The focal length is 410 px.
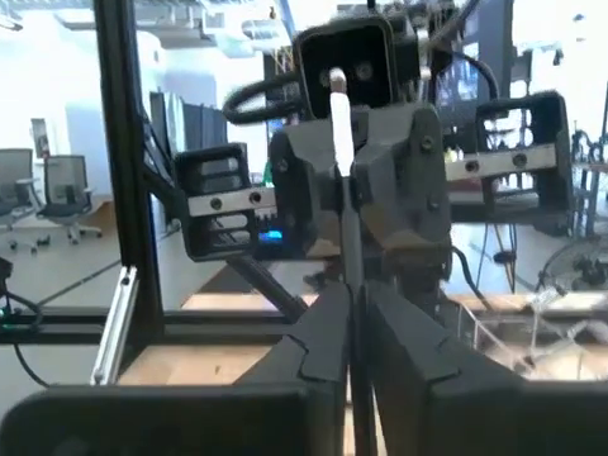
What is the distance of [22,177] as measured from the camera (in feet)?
13.19

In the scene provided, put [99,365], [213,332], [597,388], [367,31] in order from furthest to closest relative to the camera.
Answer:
[213,332]
[99,365]
[367,31]
[597,388]

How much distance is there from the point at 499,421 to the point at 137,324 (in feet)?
1.80

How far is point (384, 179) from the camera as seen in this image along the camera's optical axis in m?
0.14

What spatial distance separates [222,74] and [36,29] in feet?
5.88

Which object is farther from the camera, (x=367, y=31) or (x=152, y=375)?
(x=152, y=375)

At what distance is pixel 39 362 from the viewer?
0.52m

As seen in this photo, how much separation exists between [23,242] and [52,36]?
2.05 m

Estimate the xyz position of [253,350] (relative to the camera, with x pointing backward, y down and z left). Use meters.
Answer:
(-0.518, 0.154, 0.062)

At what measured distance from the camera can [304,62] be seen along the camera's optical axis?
20.1 centimetres

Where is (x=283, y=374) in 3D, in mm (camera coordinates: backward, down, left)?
(-60, 22, 3)

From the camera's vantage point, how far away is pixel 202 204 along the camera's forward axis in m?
0.21

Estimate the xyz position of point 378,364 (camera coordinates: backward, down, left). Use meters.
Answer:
(-0.089, 0.030, -0.016)

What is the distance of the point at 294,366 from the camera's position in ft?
0.21

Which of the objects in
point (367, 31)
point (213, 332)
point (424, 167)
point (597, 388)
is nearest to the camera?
point (597, 388)

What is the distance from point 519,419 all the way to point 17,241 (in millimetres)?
4837

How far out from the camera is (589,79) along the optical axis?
4.01 metres

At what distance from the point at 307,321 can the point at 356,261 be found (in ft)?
0.12

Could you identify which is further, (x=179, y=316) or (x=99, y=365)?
(x=179, y=316)

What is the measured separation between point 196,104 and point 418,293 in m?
4.51

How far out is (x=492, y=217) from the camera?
0.608ft

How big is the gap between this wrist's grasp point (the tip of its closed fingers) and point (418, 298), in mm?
439

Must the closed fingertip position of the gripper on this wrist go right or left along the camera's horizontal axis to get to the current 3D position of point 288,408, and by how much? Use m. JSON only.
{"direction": "left", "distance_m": 0.016}

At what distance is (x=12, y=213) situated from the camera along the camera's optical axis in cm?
402.1

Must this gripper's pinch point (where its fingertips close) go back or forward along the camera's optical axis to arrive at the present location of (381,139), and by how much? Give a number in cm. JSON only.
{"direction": "forward", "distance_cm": 5.1}

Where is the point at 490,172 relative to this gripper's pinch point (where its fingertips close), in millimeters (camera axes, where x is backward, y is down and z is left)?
(-71, -44, -69)

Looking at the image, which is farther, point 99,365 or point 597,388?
point 99,365
